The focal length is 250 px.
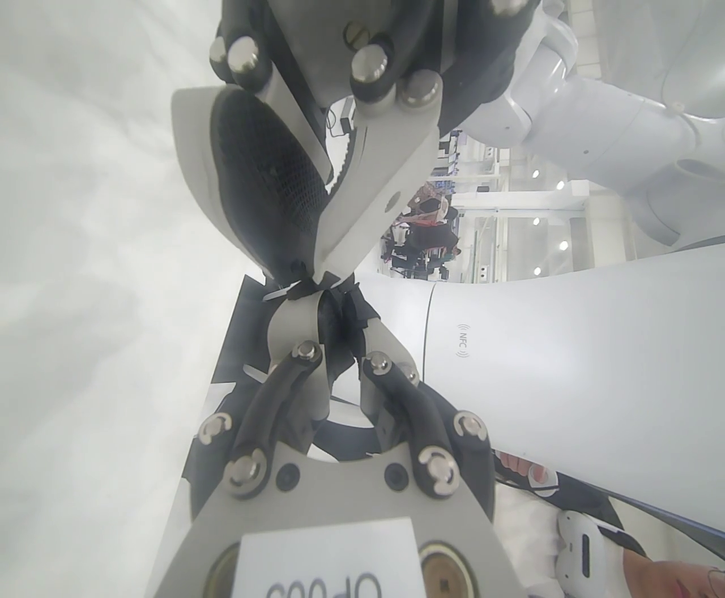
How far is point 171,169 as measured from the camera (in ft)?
0.70

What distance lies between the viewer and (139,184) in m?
0.19

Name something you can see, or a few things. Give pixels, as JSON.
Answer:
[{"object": "thin dark zip tie", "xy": [298, 290]}]

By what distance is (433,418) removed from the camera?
2.82 inches

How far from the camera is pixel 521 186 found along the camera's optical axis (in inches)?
194.70

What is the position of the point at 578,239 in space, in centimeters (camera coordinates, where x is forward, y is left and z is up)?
(435.4, -394.7, 98.8)

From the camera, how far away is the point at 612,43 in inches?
151.68

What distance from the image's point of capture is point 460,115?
0.07 metres

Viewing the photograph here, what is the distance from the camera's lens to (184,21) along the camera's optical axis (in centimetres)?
21.2

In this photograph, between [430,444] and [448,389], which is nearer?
[430,444]

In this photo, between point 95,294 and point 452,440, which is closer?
point 452,440

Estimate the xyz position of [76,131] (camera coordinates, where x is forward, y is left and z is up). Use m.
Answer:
(0.159, 0.171, 0.104)

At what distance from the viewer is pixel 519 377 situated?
0.26 meters

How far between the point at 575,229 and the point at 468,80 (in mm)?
5944

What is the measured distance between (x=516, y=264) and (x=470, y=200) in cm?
156.3

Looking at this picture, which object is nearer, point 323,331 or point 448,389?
point 323,331

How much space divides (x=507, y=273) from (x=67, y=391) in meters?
5.85

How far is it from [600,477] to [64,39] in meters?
0.52
